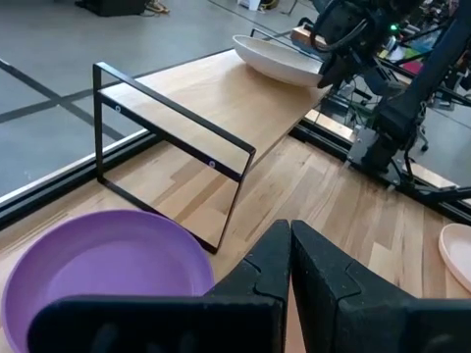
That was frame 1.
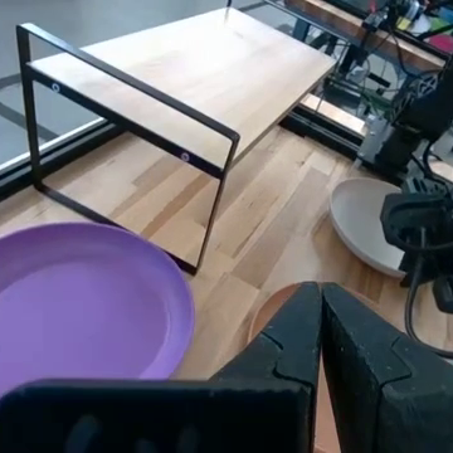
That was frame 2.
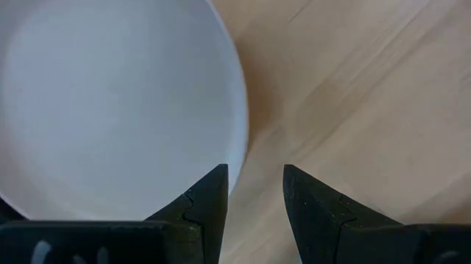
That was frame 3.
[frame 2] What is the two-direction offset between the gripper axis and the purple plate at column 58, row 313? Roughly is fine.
21 cm to the left / 13 cm down
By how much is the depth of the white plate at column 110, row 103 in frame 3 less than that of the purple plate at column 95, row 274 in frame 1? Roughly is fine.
20 cm
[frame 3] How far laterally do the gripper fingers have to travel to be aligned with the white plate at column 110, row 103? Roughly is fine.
9 cm to the left
